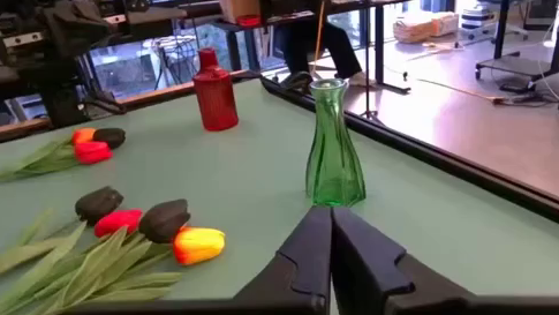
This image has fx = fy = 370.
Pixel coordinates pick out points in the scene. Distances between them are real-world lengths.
Between the point at [474, 128] and the point at [143, 194], the distance is 2470 millimetres.
From where the picture was taken, the point at [484, 223] is about 335 millimetres away.
Of the point at [61, 201] and the point at [82, 256], nearest the camera position is the point at [82, 256].
